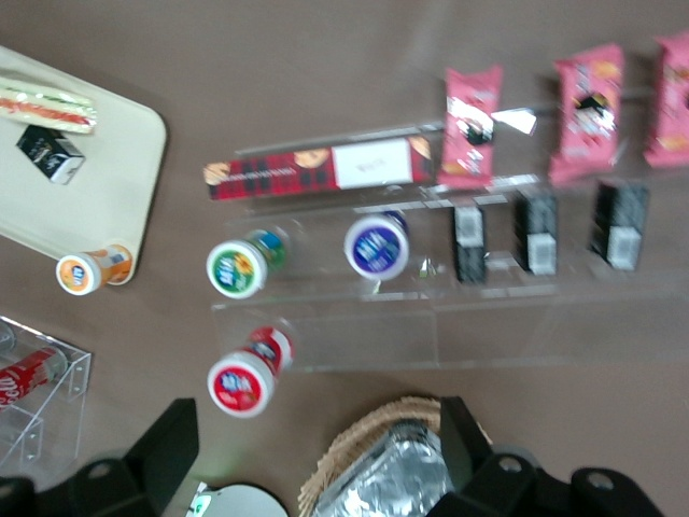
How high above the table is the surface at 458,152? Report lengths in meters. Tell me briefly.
Its height is 0.068 metres.
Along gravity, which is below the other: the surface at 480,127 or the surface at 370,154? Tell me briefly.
It's the surface at 480,127.
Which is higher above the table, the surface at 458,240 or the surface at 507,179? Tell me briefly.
The surface at 458,240 is higher.
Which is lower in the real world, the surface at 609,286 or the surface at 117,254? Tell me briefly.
The surface at 609,286 is lower.
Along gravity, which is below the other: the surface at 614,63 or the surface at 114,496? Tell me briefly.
It's the surface at 614,63.
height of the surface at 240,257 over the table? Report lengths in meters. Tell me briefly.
Its height is 0.171 metres.
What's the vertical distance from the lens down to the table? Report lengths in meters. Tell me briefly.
It's 0.534 metres up.
